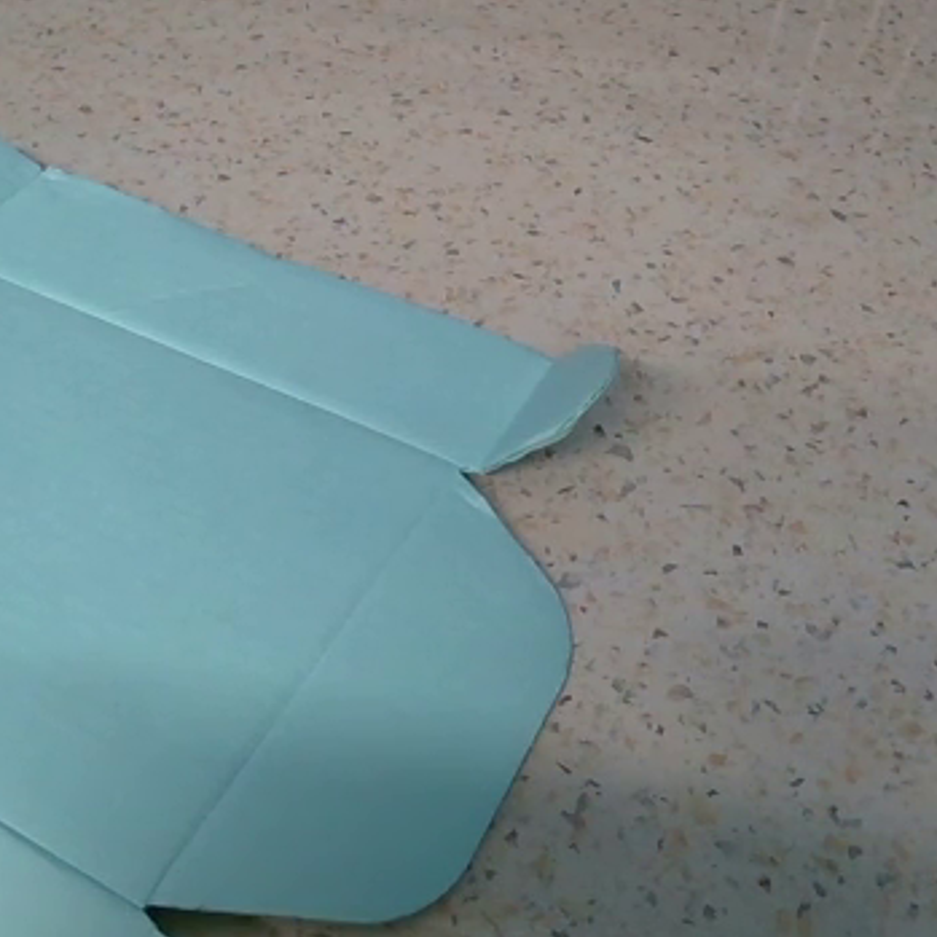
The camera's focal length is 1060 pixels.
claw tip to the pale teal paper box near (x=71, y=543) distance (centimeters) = 13.4
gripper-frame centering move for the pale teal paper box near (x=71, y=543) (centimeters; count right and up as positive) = -7.2, -3.0
